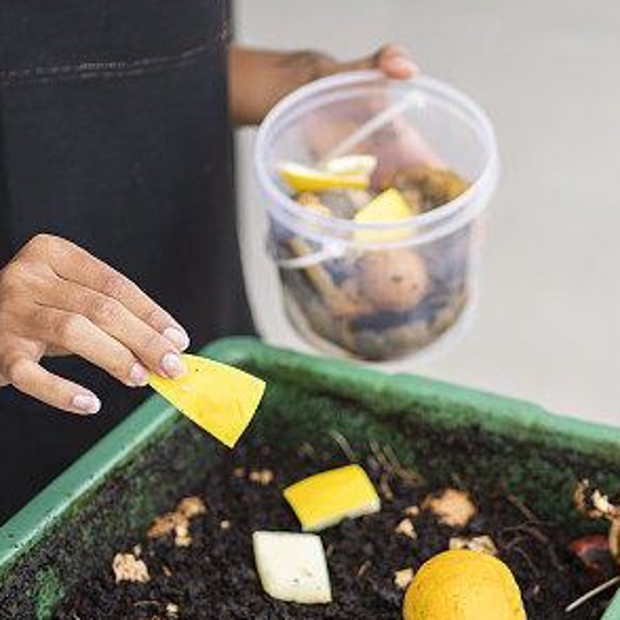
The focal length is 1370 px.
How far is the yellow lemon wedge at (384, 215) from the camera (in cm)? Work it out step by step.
Opposite edges: (354, 215), (416, 215)
Physical size ≈ 4.9 cm
Size in the image = 416 - 354 = 62 px
Distance = focal length × physical size / size in the image = 1370 × 4.9 / 62 = 108.3 cm
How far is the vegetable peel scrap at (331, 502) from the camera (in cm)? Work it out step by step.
Opposite edges: (291, 510), (373, 483)
Physical size ≈ 6.8 cm
Size in the image = √((373 - 291)² + (510 - 483)²) = 86 px
Distance = focal length × physical size / size in the image = 1370 × 6.8 / 86 = 108.3 cm
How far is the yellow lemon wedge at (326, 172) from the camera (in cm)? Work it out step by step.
Opposite edges: (279, 173), (375, 166)
Physical size ≈ 8.1 cm
Size in the image = √((375 - 279)² + (173 - 166)²) = 96 px
Distance = focal length × physical size / size in the image = 1370 × 8.1 / 96 = 115.6 cm
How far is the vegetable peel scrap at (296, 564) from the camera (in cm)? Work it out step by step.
Opposite edges: (256, 568), (328, 568)
Physical size ≈ 5.3 cm
Size in the image = 328 - 256 = 72 px
Distance = focal length × physical size / size in the image = 1370 × 5.3 / 72 = 100.8 cm
